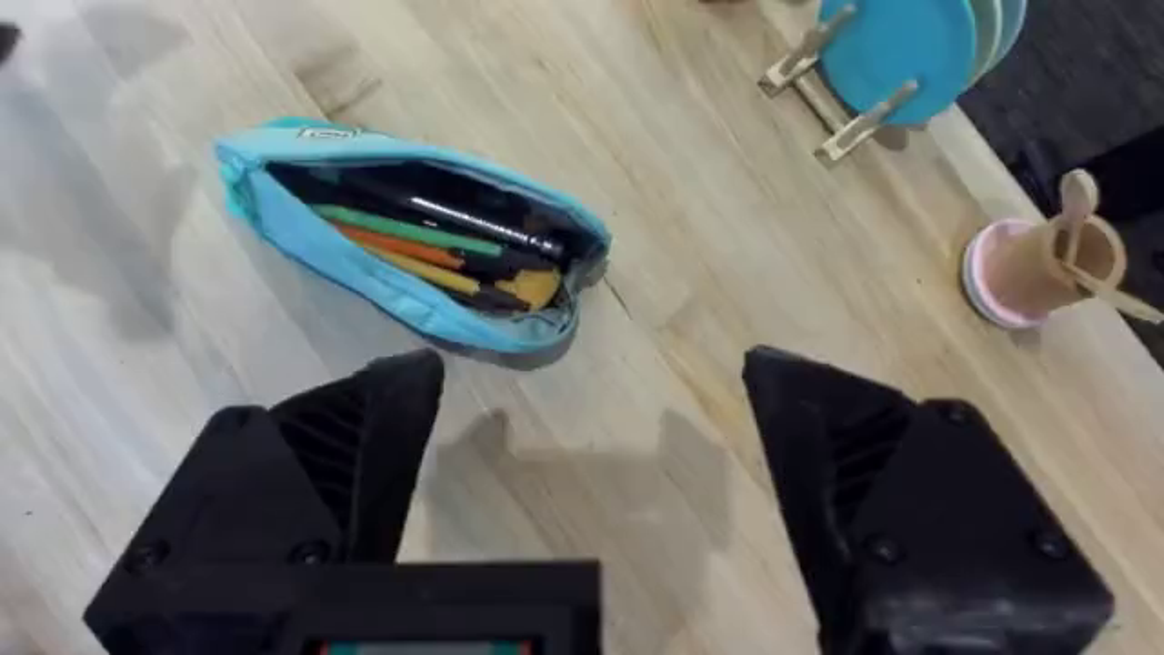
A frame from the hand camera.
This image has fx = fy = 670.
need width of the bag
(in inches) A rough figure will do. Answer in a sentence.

The bag measures 4 in across.

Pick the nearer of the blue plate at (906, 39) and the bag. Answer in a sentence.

Of the blue plate at (906, 39) and the bag, the camera is closer to the bag.

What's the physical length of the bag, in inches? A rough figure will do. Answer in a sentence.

Physically, the bag is about 9 in in length.

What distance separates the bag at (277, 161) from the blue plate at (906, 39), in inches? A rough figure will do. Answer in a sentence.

The straight-line distance between the bag at (277, 161) and the blue plate at (906, 39) is 15 in.

